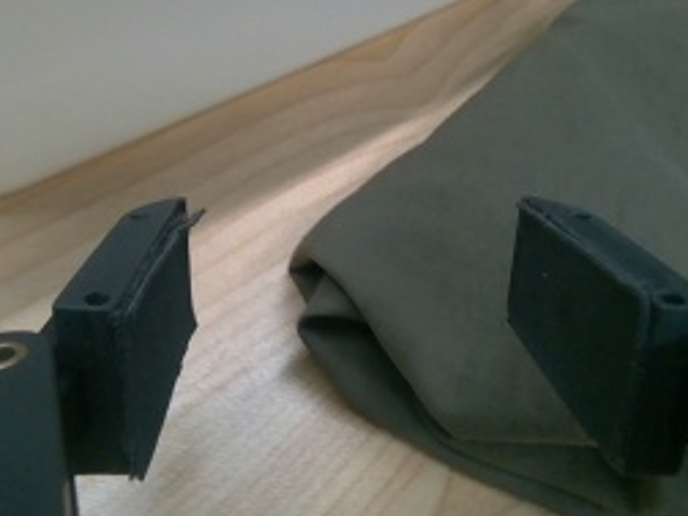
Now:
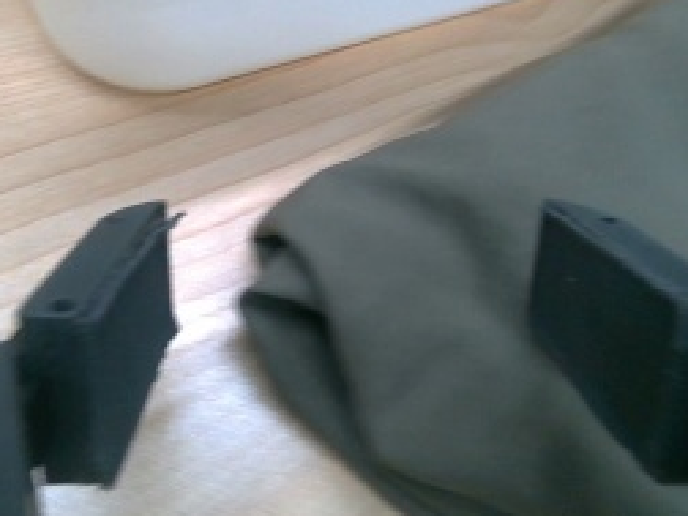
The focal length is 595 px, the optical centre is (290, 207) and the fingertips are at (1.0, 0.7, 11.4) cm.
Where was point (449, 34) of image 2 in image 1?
[299, 87]
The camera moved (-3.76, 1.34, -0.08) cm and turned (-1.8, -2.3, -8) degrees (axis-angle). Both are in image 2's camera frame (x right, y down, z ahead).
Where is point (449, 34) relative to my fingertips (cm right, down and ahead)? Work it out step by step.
Same point in image 1: (299, 87)
Lens distortion: small
Without the rotation = (299, 87) rotated by (1.8, 2.3, 8) degrees = (341, 71)
Shift in x = 341 - 449 = -108 px
Pixels from centre = 341 - 290 = 51 px
Depth = (focal length * move right - pixels from centre * move ahead) / shift = (595 * (-3.76) - 51 * (-0.08)) / (-108) = (-2237.2 - (-4.08)) / (-108) = -2233.12 / (-108) = 20.7 cm
Right of the camera = (x - centre x) * depth / focal length = (449 - 290) * 20.7 / 595 = 5.5 cm
Down from the camera = (y - centre y) * depth / focal length = (34 - 207) * 20.7 / 595 = -6.0 cm
From the fingertips = (right, down, depth) - fingertips = (5.5, -6.0, 20.7) - (1.0, 0.7, 11.4) = (4.5, -6.7, 9.3) cm
Would the fingertips close on that exact spot? no
